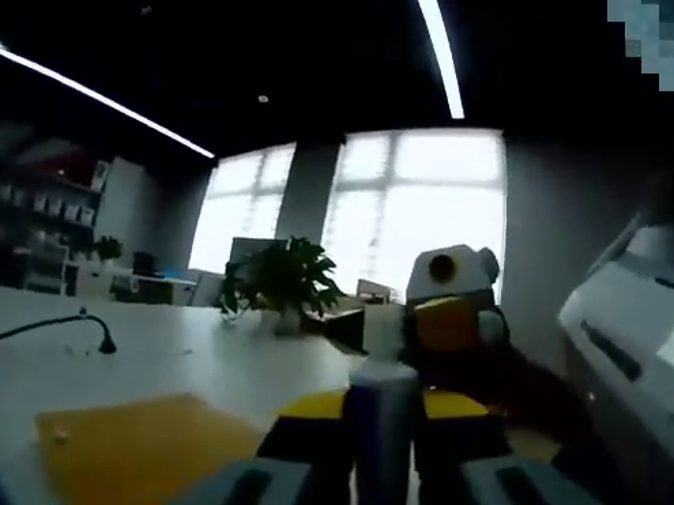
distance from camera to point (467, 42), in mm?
1887 millimeters
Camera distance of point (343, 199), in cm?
325.7 centimeters
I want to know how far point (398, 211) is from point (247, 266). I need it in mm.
2108 millimeters
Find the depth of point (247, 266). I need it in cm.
109.6 centimeters
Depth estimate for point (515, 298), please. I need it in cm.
212.5 centimeters
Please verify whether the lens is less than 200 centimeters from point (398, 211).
no
